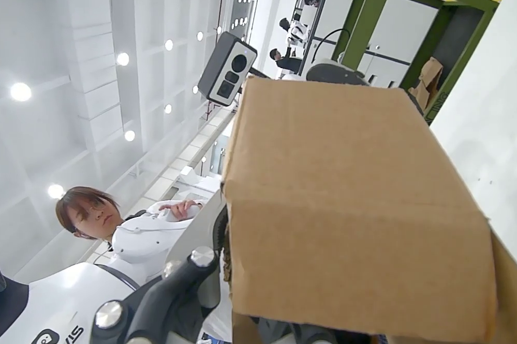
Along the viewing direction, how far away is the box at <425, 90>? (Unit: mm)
745 mm
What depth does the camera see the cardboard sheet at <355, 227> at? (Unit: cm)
6.6 cm
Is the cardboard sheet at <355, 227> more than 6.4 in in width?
No
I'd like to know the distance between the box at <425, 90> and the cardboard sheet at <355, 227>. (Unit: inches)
36.7 in
